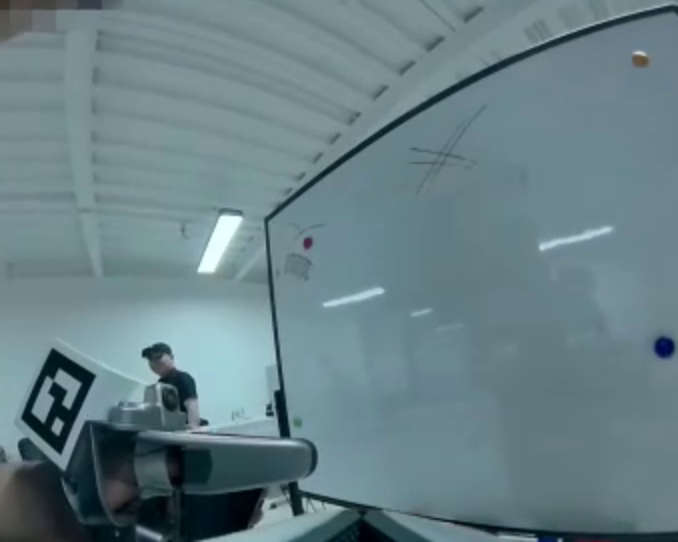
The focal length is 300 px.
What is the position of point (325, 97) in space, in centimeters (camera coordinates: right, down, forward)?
(-10.2, -116.1, 200.3)

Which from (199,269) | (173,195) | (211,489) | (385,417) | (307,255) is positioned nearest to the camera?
(211,489)

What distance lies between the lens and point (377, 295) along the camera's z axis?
0.665 m

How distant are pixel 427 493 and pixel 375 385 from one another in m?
0.255

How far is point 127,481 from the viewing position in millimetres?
143

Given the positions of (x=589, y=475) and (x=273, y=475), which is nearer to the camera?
(x=273, y=475)

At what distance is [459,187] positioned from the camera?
57.5cm

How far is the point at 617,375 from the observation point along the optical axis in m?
0.320

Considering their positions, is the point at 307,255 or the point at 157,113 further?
the point at 157,113

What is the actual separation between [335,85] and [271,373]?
318.8 cm

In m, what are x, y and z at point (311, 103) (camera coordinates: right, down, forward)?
(-0.193, -1.135, 2.034)

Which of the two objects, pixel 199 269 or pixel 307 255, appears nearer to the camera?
pixel 307 255

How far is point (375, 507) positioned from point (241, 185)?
2.699 meters

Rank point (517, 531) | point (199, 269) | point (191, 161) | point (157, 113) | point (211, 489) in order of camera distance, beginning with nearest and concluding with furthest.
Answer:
point (211, 489)
point (517, 531)
point (157, 113)
point (191, 161)
point (199, 269)

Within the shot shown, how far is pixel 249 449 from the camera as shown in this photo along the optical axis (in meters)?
0.152

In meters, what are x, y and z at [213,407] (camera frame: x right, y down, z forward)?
(-1.547, 1.550, 3.243)

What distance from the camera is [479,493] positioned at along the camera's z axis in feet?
1.330

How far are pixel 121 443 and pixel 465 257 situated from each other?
0.552 m

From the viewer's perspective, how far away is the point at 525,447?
0.380 meters

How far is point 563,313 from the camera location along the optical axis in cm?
39.8

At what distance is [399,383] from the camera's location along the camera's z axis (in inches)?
22.80

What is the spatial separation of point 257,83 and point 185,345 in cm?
289.9

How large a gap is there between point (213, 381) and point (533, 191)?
3.758 metres
